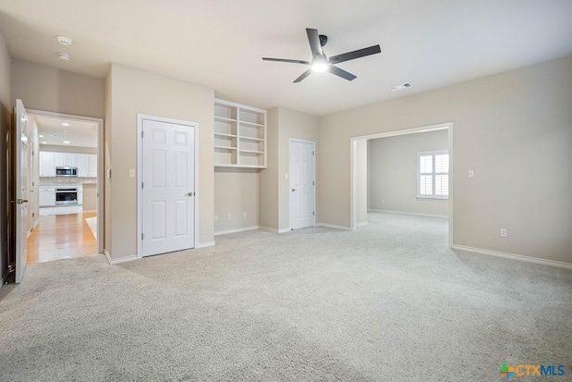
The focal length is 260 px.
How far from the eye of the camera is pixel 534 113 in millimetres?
3829

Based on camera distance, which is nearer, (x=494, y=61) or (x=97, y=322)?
(x=97, y=322)

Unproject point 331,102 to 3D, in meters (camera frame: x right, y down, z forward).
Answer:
(0.96, -1.89, 5.62)

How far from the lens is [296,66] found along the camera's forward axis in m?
3.82

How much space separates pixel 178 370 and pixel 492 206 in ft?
15.7

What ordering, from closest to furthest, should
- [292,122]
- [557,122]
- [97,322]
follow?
[97,322], [557,122], [292,122]

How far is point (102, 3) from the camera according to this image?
247cm

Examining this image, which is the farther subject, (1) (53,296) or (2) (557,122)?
(2) (557,122)

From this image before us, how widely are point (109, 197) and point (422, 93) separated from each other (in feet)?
18.4

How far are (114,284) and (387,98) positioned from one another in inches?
217

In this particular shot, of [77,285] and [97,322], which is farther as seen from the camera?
[77,285]

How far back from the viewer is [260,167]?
618 centimetres

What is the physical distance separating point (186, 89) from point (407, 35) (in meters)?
3.34

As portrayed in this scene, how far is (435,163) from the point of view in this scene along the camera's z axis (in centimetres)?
864

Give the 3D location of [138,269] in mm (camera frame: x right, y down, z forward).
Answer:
(-1949, 1035, 3422)

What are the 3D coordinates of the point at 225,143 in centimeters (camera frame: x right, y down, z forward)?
(-133, -104, 580)

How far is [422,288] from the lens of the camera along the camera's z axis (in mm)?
2873

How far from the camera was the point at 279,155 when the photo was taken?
235 inches

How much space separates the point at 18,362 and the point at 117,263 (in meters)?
2.13

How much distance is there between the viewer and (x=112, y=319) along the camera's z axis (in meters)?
2.17

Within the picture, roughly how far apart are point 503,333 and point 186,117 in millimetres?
4686

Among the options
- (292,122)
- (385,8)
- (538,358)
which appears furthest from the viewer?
(292,122)

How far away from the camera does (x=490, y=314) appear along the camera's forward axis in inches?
90.1
